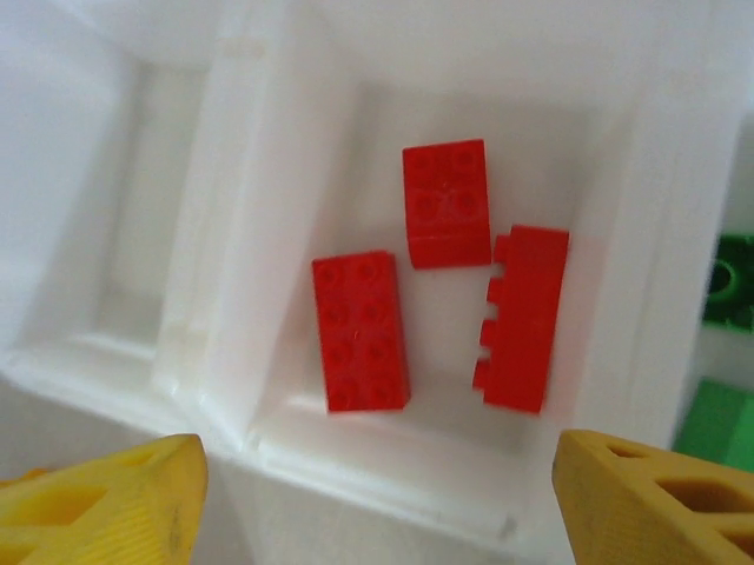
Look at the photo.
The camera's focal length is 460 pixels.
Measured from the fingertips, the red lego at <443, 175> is 117 mm away.
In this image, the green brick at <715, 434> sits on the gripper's right.
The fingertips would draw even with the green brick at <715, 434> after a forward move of 49 mm.
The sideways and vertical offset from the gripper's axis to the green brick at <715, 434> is 114 mm to the right and 41 mm down.
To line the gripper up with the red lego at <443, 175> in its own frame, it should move 26 mm to the right and 31 mm up.
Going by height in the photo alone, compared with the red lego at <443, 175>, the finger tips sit lower.
